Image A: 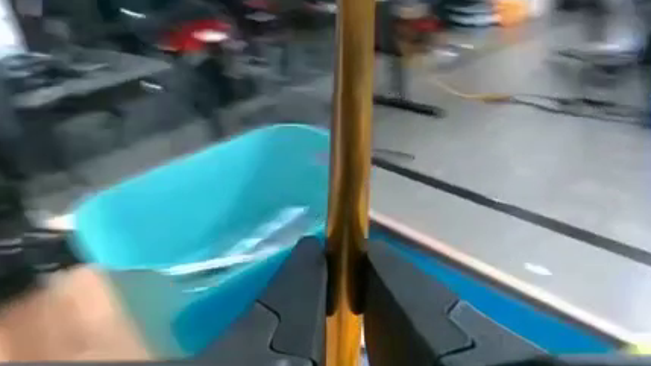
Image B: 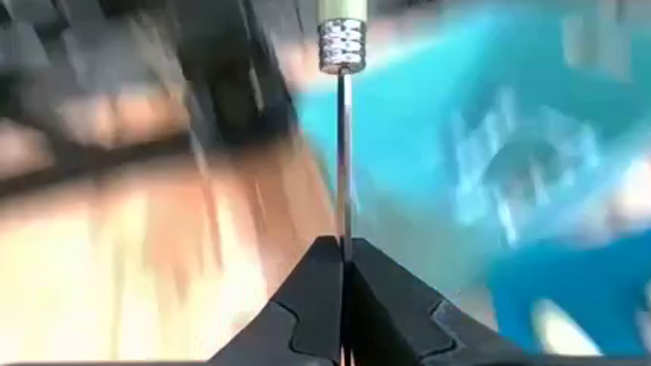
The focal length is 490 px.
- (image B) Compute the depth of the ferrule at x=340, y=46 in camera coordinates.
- approximately 0.096 m
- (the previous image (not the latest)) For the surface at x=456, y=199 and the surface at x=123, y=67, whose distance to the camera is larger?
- the surface at x=456, y=199
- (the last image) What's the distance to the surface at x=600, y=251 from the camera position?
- approximately 0.316 m
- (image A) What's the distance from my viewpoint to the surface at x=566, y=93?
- approximately 3.237 m
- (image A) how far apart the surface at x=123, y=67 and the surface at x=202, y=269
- approximately 0.665 m
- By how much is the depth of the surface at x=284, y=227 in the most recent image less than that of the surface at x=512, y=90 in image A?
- 2.973 m
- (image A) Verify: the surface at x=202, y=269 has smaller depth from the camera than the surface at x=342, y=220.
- no
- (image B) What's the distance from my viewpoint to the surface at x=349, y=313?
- approximately 0.088 m
